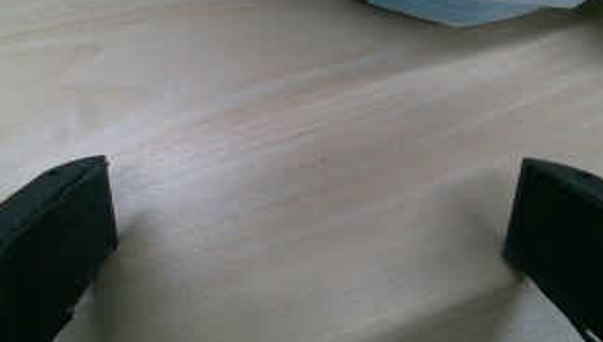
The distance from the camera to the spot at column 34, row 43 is 12 centimeters.
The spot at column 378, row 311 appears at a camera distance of 9 centimeters.
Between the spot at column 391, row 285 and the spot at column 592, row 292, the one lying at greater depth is the spot at column 391, row 285.
